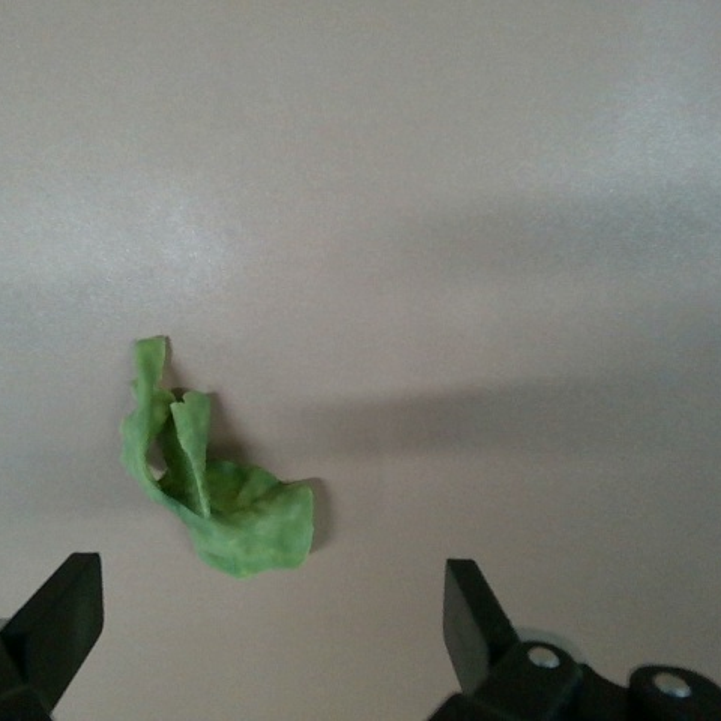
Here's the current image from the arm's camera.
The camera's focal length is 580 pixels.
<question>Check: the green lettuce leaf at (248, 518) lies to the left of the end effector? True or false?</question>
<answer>true</answer>
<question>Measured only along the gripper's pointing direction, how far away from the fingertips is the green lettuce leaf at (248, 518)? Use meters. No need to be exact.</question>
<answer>0.10 meters or so.</answer>
